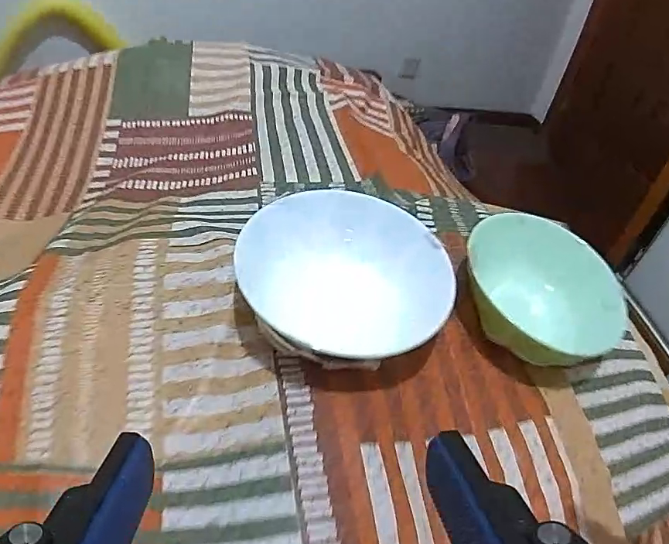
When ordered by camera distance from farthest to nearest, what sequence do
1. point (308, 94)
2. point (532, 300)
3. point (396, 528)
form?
1. point (308, 94)
2. point (532, 300)
3. point (396, 528)

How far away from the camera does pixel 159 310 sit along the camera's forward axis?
0.318m

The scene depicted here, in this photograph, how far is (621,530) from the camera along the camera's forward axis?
0.823 ft

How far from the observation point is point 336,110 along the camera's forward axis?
624 mm

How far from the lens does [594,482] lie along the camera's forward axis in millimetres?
273

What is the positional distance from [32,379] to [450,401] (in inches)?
11.11

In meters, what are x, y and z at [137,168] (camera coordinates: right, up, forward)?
(-0.229, 0.127, 0.518)

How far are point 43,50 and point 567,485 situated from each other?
60.27 inches

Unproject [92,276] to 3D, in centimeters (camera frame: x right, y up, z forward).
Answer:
(-18.3, -0.1, 32.9)

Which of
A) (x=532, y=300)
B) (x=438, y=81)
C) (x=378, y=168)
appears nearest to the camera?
(x=532, y=300)

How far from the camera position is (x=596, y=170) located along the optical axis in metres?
1.831

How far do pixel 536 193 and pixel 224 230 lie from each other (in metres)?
1.739

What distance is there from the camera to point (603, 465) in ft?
0.931

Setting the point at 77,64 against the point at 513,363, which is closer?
the point at 513,363

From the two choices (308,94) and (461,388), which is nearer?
(461,388)

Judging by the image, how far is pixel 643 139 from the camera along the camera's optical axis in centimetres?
155.1

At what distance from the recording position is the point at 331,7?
143.8 centimetres

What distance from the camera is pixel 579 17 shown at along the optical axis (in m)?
1.746

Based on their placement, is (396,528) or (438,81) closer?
(396,528)

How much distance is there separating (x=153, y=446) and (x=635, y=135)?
6.560ft

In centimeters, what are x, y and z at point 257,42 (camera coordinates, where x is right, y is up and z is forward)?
(-23.6, 76.6, 142.9)

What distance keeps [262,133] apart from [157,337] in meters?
0.344

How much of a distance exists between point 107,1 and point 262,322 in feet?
4.305
